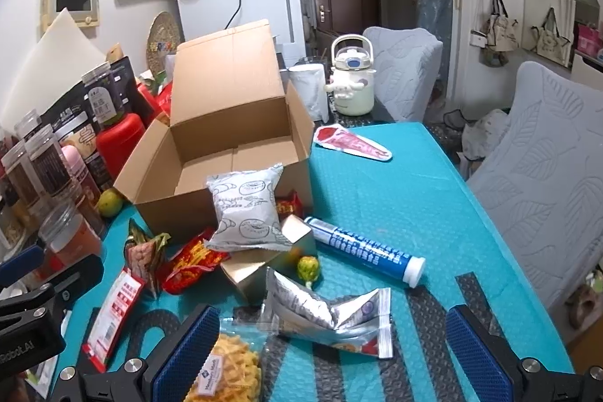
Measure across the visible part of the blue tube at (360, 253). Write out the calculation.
Real size ≈ 3.0 cm
Edges: (357, 264), (367, 238)
Size in the image = √((367 - 357)² + (264 - 238)²) = 28 px
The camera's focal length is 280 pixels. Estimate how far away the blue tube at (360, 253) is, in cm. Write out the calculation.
Depth = focal length · real size / size in the image = 280 · 3.0 / 28 = 30.0 cm
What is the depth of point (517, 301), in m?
0.236
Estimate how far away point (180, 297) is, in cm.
28.2
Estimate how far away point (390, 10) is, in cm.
270.0
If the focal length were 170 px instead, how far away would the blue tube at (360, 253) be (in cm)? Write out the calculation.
Depth = focal length · real size / size in the image = 170 · 3.0 / 28 = 18.2 cm
